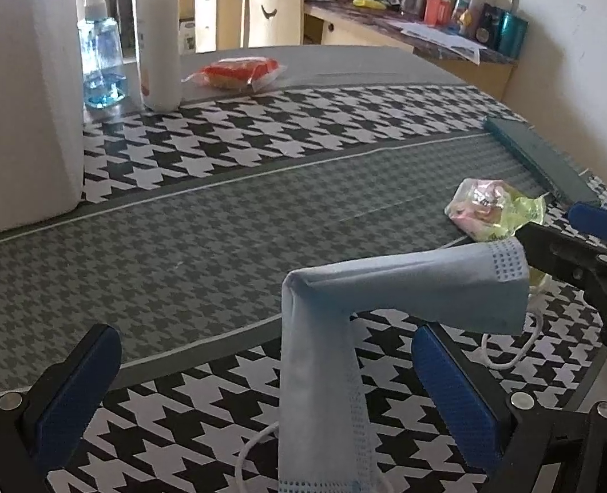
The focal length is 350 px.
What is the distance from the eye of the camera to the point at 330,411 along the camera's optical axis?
110 mm

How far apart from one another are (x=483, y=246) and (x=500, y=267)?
0.034ft

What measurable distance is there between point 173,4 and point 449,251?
0.268 meters

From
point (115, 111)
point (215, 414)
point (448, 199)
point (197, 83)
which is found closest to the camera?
point (215, 414)

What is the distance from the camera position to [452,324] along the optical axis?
119mm

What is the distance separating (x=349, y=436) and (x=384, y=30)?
825 mm

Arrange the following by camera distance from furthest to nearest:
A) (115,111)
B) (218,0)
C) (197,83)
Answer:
(218,0) > (197,83) > (115,111)

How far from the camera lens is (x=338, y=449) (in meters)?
0.103

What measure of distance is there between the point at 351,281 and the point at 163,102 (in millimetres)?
245

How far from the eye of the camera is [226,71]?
1.032 ft

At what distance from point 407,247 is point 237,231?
3.93 inches

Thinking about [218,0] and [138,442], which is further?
[218,0]

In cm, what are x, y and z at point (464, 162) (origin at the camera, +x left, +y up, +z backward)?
(-14.9, 7.4, -29.2)

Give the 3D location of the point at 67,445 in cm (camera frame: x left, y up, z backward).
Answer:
(5.6, -5.1, -6.2)

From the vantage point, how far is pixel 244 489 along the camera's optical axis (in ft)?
0.343

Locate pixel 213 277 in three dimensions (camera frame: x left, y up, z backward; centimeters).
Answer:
(4.4, -1.5, -17.1)

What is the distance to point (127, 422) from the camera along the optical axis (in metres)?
0.114

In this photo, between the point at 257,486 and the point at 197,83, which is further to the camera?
the point at 197,83

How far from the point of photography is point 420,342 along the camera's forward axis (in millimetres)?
109

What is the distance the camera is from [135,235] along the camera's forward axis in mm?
181

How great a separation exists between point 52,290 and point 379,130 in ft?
0.932

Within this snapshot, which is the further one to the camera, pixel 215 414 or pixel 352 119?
pixel 352 119

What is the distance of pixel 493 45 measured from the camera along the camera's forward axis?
2.887 ft
